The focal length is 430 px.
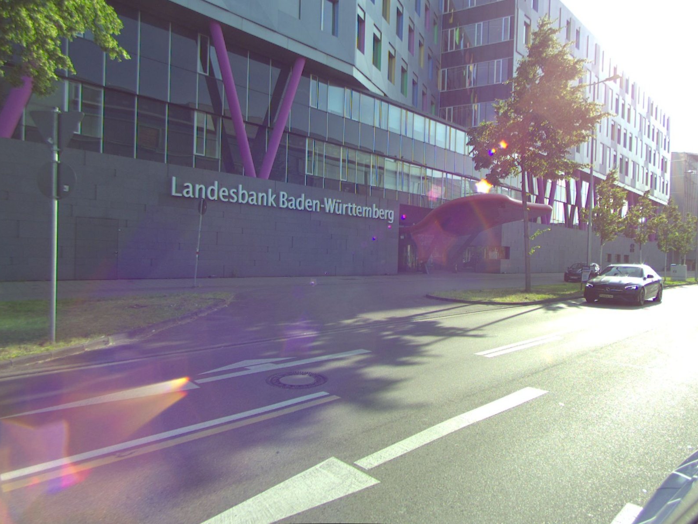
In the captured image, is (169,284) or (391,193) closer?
(169,284)

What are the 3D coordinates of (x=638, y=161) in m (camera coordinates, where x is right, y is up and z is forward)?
(42.97, 14.43, 65.40)

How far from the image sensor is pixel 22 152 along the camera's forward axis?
599 inches

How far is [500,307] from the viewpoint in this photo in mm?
13737

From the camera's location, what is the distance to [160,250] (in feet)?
61.2

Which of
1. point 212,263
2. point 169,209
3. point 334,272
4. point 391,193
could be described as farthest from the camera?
point 391,193

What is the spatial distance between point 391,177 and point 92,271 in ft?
65.4

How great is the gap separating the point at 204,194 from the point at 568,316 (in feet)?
51.1

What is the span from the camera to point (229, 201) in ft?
68.0

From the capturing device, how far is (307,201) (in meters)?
23.9

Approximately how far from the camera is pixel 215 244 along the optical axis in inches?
801

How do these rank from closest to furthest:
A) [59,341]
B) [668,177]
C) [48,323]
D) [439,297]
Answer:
[59,341], [48,323], [439,297], [668,177]

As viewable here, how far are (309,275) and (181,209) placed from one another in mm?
7778

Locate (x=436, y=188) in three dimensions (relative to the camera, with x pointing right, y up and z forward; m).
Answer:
(7.99, 6.48, 39.69)

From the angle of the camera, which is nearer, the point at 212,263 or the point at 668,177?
the point at 212,263

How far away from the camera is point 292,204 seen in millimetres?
23197

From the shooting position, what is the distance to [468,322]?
10.4m

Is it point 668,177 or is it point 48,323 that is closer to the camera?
point 48,323

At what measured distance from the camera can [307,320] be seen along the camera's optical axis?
9.84 metres

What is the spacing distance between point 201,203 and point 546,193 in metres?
37.5

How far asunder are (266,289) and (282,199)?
753cm

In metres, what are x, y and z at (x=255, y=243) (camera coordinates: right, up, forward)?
(-4.75, 0.91, 21.87)

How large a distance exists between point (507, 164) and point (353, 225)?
1008 centimetres
